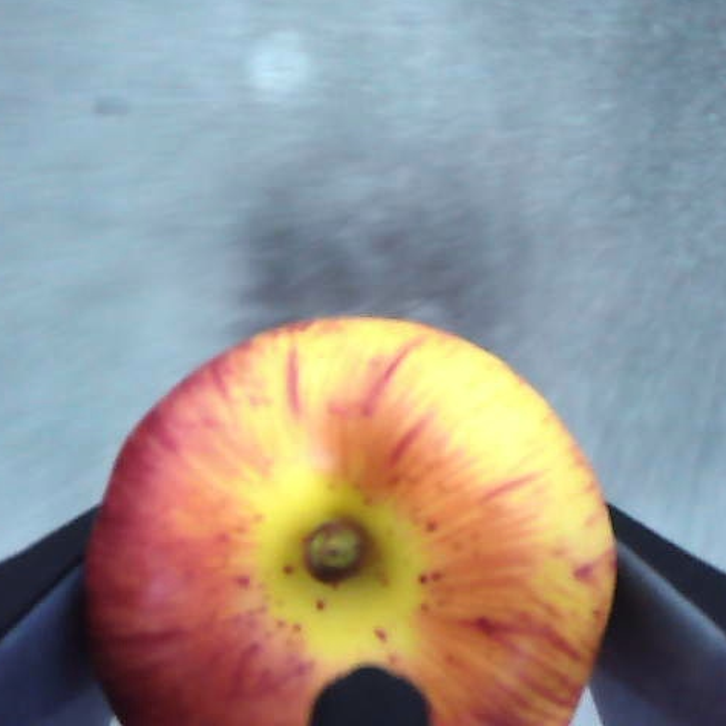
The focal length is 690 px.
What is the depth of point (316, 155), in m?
0.156
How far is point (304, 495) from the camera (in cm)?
8.2
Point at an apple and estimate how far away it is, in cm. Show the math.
Position in the image: (353, 495)
Endpoints: (95, 521), (608, 521)
Size in the image = 608 - 95 = 513 px
Real size ≈ 6.5 cm
Distance = focal length × real size / size in the image = 690 × 6.5 / 513 = 8.7 cm
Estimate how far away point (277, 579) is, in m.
0.080
